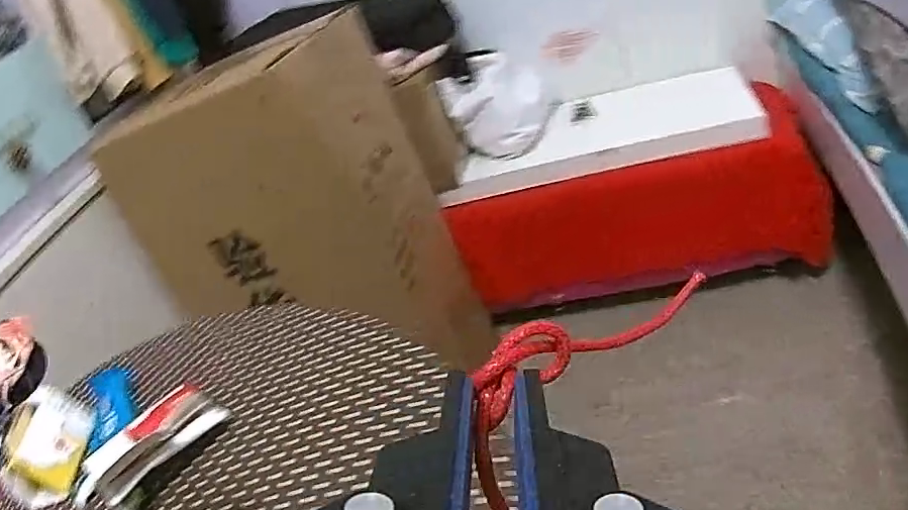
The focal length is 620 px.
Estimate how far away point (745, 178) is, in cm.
114.5
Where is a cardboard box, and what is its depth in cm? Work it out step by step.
Pixel: (430, 131)
Endpoints: (411, 76), (452, 189)
Apparent span = √((452 - 411)² + (189 - 76)²) = 120 px
Actual span ≈ 25.2 cm
Distance from the camera = focal length · actual span / apparent span = 620 · 25.2 / 120 = 130.2 cm
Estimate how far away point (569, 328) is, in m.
1.402
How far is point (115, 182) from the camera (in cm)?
92.5
